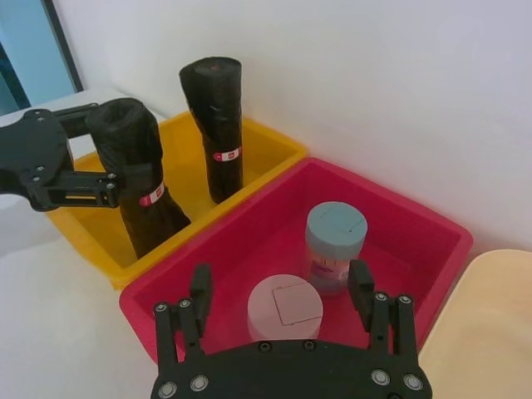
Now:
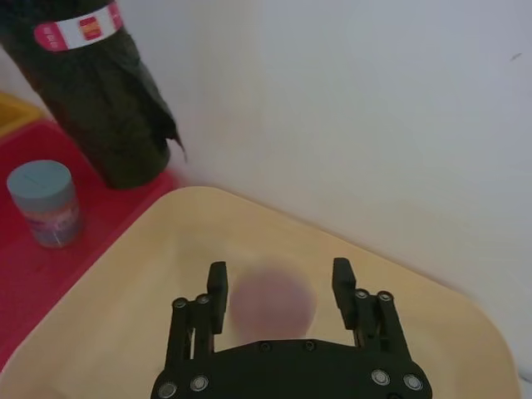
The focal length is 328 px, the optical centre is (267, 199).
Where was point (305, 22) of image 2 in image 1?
out of view
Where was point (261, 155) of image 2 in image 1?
out of view
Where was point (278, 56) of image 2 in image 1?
out of view
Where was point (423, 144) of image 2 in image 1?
out of view
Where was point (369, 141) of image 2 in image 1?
out of view
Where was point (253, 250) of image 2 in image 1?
out of view
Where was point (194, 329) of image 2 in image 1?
on the gripper
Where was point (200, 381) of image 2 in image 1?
on the gripper
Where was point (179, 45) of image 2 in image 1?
out of view
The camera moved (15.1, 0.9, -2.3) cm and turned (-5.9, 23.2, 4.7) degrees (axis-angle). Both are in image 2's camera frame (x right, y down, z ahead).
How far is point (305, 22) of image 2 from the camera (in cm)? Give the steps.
Same point in image 1: out of view, so can't triangulate
Depth: about 22.4 cm
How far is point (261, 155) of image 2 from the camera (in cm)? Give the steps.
Same point in image 1: out of view, so can't triangulate
Depth: about 31.5 cm
